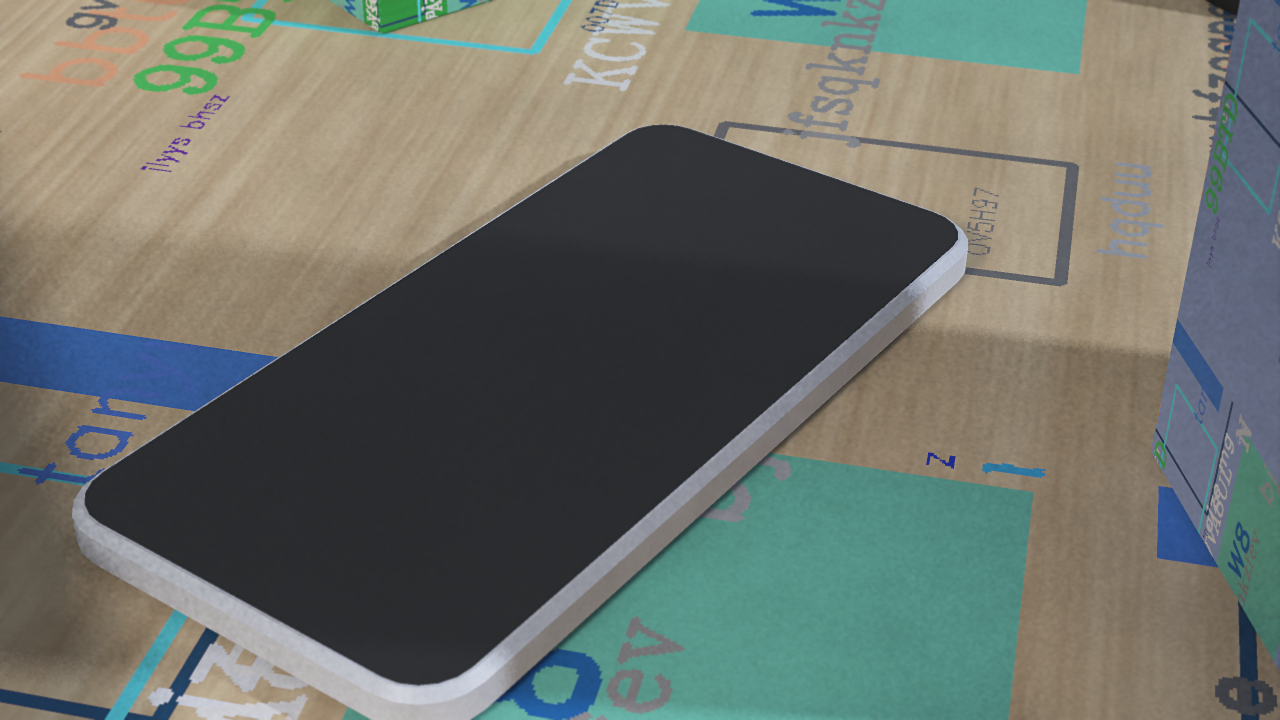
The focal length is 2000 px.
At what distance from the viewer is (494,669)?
0.883ft

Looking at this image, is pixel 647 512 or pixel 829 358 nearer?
pixel 647 512

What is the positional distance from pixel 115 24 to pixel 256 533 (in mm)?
199

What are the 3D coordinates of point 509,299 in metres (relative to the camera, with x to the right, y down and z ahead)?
(-0.022, -0.010, 0.343)

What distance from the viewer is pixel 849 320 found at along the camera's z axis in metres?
0.34

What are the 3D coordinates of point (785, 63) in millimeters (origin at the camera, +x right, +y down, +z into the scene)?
(32, -65, 438)

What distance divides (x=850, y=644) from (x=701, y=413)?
4.9 centimetres

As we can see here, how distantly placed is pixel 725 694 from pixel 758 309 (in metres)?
0.09

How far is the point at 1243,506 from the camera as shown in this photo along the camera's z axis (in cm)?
28.8

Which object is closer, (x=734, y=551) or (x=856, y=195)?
(x=734, y=551)

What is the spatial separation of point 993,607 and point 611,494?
0.192 ft

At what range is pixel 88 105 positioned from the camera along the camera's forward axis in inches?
16.42

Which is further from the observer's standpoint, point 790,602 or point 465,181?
point 465,181

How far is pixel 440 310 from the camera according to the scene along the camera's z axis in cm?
33.9

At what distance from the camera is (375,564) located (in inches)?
11.20

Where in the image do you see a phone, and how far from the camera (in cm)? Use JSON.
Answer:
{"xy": [517, 420], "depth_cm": 31.4}

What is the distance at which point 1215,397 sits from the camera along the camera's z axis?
29.5 centimetres

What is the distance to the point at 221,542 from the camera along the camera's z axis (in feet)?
0.94
